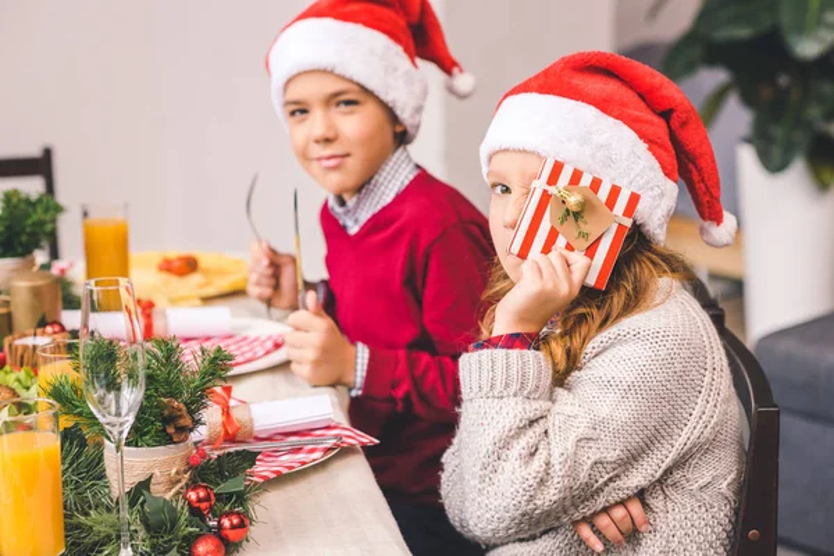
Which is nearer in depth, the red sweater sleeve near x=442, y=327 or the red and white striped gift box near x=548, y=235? The red and white striped gift box
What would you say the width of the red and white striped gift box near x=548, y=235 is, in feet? ~0.4 feet
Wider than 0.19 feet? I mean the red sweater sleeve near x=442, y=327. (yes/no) Yes
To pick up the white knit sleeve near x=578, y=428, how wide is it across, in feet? ~0.5 feet
